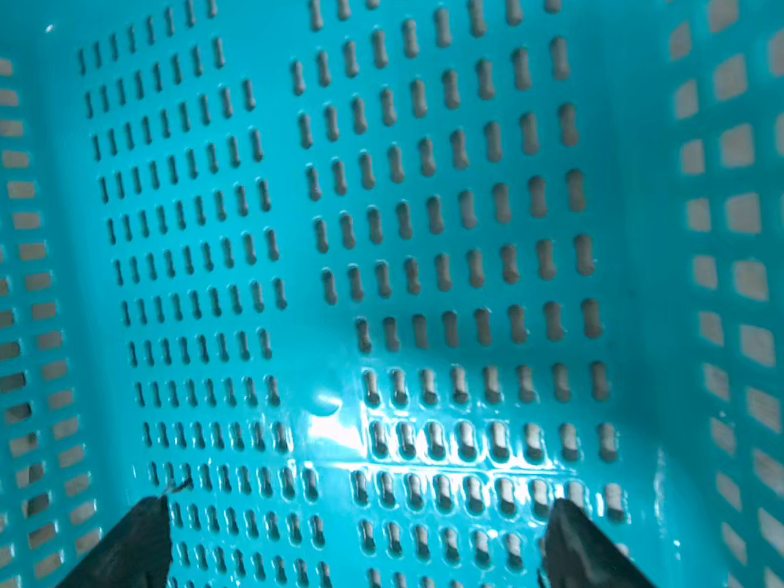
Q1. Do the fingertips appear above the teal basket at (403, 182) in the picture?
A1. no

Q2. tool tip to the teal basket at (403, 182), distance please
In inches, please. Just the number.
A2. 3.1

